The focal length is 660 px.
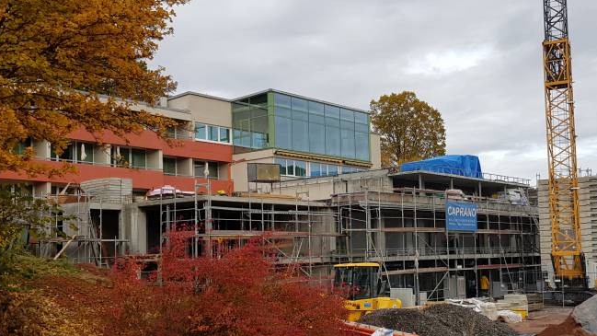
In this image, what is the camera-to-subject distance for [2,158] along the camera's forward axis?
990 cm

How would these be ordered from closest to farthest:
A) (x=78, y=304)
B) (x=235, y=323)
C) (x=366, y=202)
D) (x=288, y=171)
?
1. (x=235, y=323)
2. (x=78, y=304)
3. (x=366, y=202)
4. (x=288, y=171)

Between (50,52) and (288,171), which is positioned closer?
(50,52)

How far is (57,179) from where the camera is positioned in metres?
32.1

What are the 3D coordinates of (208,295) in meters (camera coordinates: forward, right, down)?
(8.46, -1.15, 1.64)

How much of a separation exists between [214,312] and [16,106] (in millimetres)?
5579

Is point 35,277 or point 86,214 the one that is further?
point 86,214

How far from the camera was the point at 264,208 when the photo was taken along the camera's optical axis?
101 feet

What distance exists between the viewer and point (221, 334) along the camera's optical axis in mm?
8304

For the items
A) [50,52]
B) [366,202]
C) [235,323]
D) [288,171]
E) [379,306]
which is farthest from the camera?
[288,171]

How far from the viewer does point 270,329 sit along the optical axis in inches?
322

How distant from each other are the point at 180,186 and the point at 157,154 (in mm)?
2309

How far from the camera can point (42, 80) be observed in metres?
11.6

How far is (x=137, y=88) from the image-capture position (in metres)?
13.6

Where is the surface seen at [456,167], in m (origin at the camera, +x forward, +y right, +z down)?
(43.55, 10.55, -0.06)

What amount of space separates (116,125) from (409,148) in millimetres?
45146

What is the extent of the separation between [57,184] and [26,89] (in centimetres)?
2307

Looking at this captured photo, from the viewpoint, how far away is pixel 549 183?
142 ft

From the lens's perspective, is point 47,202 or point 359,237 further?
point 359,237

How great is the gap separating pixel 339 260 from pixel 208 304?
25028 millimetres

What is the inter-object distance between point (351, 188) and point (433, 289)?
8.12 metres

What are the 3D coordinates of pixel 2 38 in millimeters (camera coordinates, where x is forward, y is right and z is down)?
(10131, -4416, -1930)

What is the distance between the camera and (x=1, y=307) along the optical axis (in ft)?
35.7
